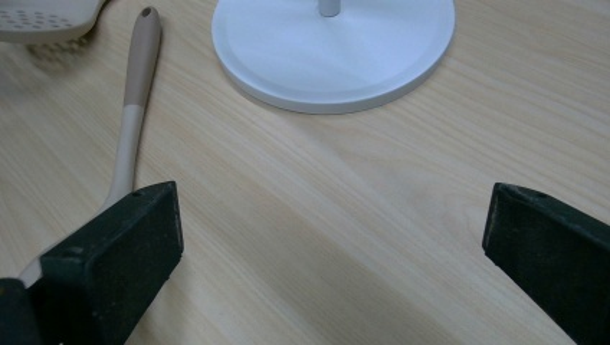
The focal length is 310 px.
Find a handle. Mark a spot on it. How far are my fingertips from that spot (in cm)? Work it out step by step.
Where the fingertips would meet: pixel (329, 190), depth ≈ 11.2 cm
Handle: pixel (147, 28), depth ≈ 27.4 cm
Ahead = object depth − fingertip depth = 27.4 − 11.2 = 16.2 cm
Right of the fingertips ≈ -14.7 cm
Down from the fingertips ≈ -13.4 cm
Total distance = √(ahead² + right² + down²) = √(16.2² + (-14.7)² + (-13.4)²) = 25.7 cm
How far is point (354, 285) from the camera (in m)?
0.181
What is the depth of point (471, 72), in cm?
24.3
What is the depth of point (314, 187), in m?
0.210
